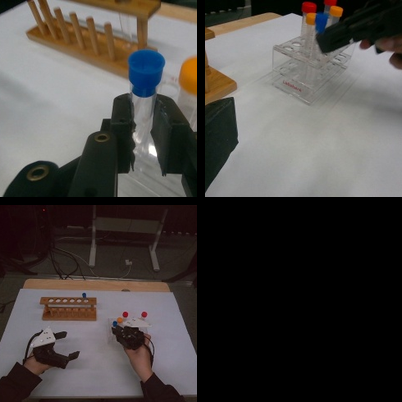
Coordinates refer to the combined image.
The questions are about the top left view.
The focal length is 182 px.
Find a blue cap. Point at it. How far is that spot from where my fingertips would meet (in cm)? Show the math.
Where the fingertips would meet: at (138, 110), depth ~ 11.2 cm
Blue cap: at (146, 72), depth ~ 6.3 cm
Forward = object depth - fingertip depth = 6.3 - 11.2 = -4.9 cm
Right of the fingertips ~ -0.1 cm
Down from the fingertips ~ -1.6 cm
Total distance = sqrt(forward**2 + right**2 + down**2) = sqrt((-4.9)**2 + (-0.1)**2 + (-1.6)**2) = 5.2 cm
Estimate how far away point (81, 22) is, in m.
0.37
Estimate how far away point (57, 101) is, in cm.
24.5
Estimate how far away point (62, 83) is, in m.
0.27
